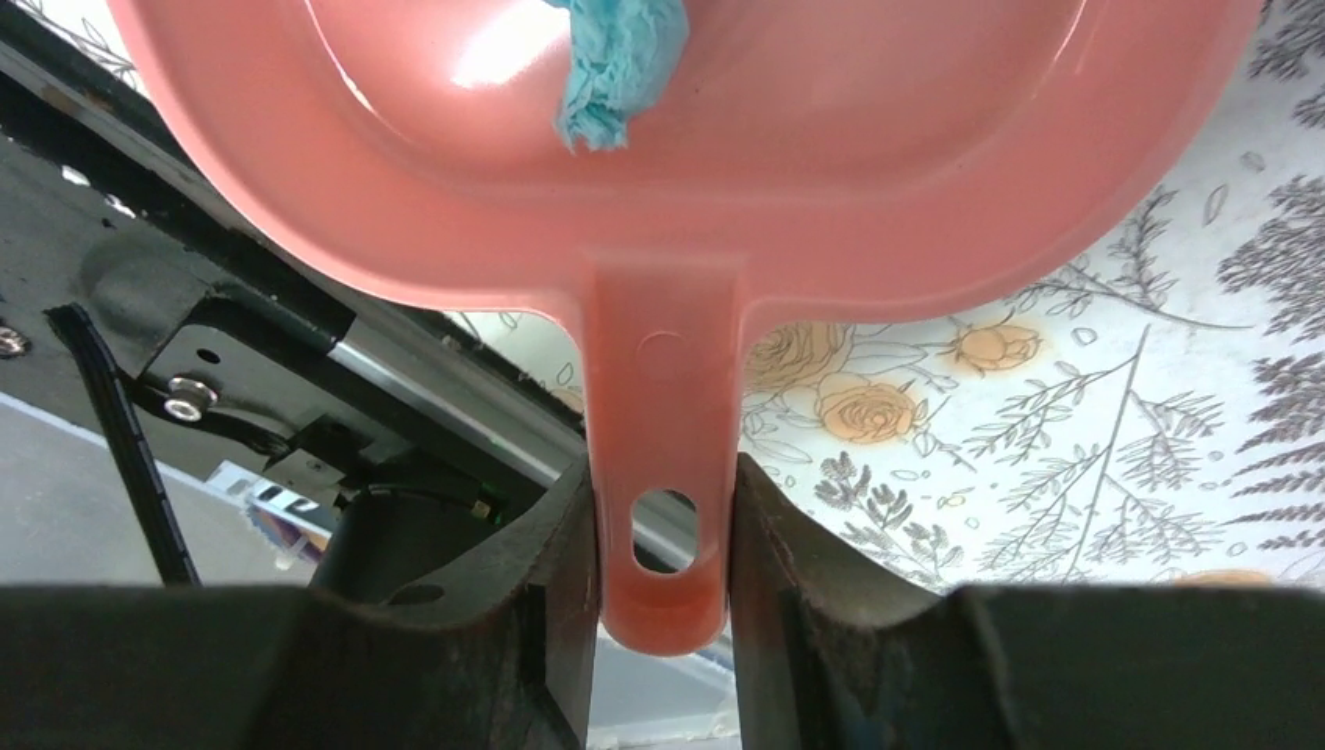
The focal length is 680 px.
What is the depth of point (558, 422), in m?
0.223
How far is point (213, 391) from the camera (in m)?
0.203
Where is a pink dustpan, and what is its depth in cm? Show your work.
Position in the image: (889, 149)
Opposite edges: (685, 55), (685, 650)
Size in the image = 650 − 55 = 595 px
Real size ≈ 11.3 cm
Depth = focal length × real size / size in the image = 680 × 11.3 / 595 = 12.9 cm
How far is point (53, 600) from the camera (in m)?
0.034
